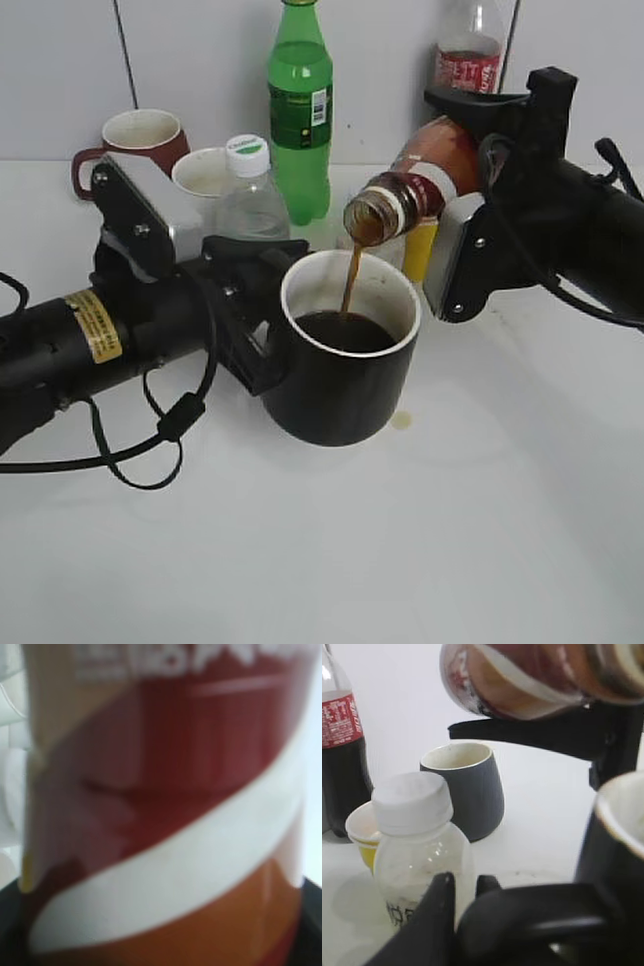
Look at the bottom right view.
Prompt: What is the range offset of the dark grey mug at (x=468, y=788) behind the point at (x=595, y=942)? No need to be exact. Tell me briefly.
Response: 31 cm farther.

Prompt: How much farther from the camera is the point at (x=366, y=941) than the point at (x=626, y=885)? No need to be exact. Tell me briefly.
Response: 22 cm farther.

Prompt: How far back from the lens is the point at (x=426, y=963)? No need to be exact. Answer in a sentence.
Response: The camera is 7 cm from the point at (x=426, y=963).

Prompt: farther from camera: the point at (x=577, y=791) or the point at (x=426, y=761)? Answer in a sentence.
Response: The point at (x=577, y=791) is more distant.

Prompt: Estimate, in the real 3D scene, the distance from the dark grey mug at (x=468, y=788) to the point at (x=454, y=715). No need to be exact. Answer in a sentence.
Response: I'd say 32 cm.

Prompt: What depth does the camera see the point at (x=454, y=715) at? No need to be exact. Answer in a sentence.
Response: Its depth is about 66 cm.

